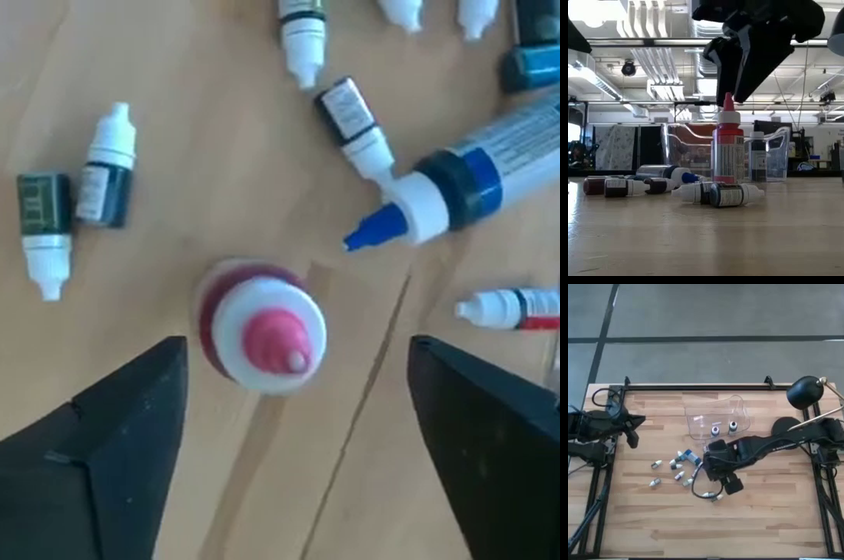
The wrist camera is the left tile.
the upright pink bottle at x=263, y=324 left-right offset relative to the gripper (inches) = left: 0.4
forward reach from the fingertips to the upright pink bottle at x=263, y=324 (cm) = 0.8
